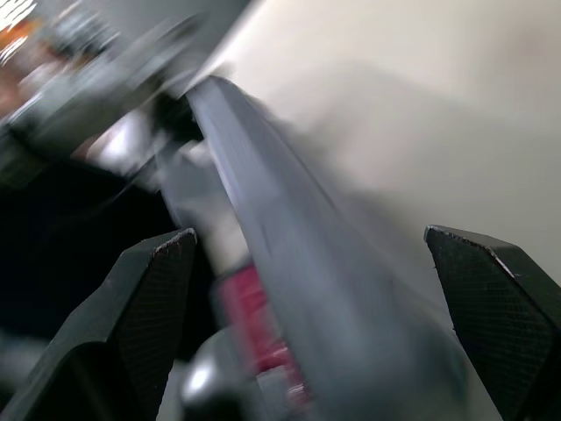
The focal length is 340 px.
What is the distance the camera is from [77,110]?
30.7 centimetres

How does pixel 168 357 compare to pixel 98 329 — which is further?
pixel 168 357

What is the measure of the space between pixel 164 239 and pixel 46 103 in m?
0.299

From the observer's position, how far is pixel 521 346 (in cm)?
6.3

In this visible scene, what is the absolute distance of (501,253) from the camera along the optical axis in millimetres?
70

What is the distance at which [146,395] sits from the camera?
66 mm

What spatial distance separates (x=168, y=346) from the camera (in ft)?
0.253

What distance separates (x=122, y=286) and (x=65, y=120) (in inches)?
12.36

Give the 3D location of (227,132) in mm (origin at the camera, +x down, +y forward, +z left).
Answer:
(-44, 192, 30)

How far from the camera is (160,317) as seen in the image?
73mm

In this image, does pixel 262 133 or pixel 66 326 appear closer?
pixel 66 326

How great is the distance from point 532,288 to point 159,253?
7.3 cm

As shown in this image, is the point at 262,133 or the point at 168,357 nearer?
the point at 168,357

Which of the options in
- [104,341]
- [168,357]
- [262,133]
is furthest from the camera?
[262,133]

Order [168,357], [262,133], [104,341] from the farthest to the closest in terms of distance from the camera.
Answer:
[262,133] > [168,357] > [104,341]

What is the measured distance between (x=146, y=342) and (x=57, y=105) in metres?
0.316

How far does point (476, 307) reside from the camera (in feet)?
0.253

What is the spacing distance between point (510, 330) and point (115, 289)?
7.6 cm

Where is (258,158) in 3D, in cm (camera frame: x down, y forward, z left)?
(-2.7, 17.2, 1.2)

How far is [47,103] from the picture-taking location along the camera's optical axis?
0.985 ft

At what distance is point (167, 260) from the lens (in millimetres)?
79

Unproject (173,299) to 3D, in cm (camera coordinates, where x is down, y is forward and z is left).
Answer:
(2.1, 8.1, 2.6)
